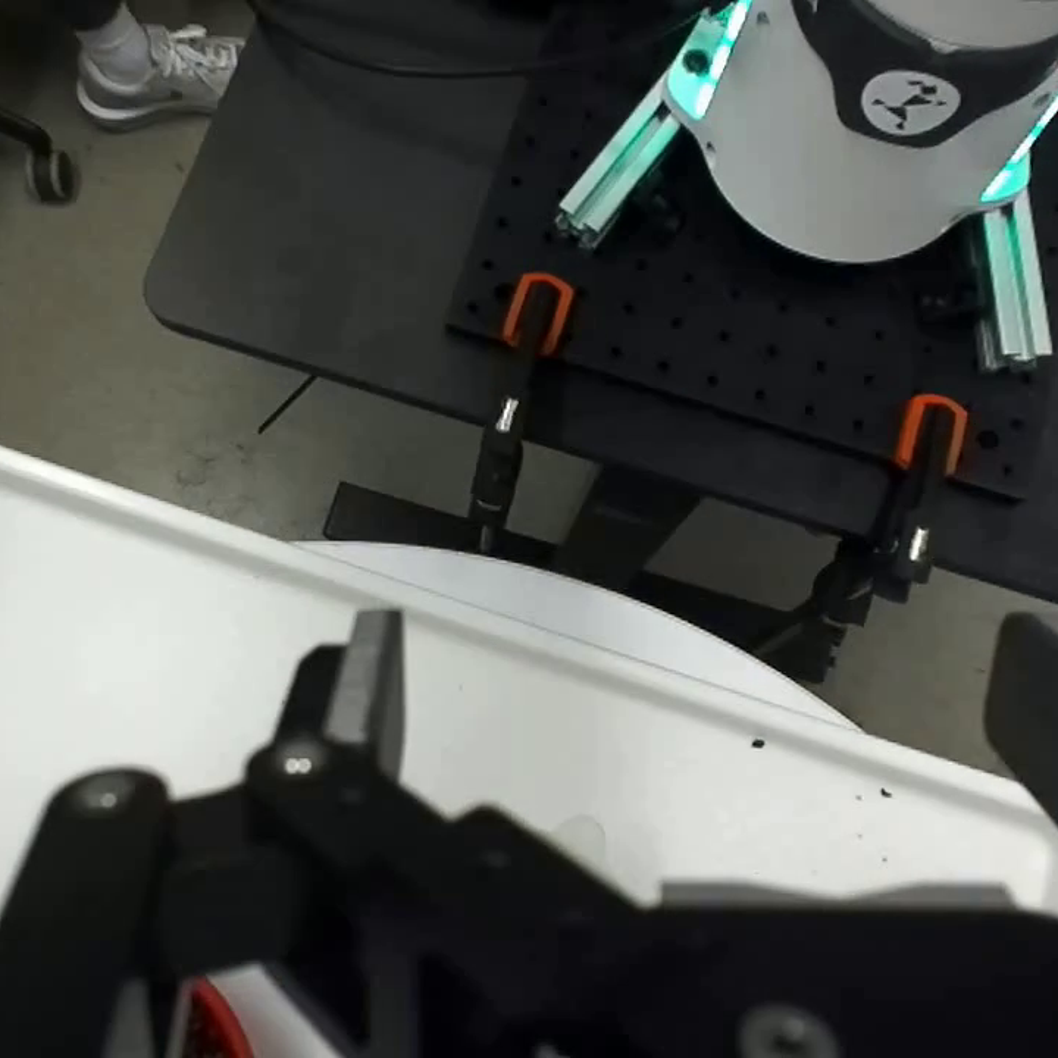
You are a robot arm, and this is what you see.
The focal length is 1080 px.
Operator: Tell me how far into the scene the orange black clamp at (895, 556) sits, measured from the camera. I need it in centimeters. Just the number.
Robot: 53.1
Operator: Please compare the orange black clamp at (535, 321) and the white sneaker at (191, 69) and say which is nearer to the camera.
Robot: orange black clamp
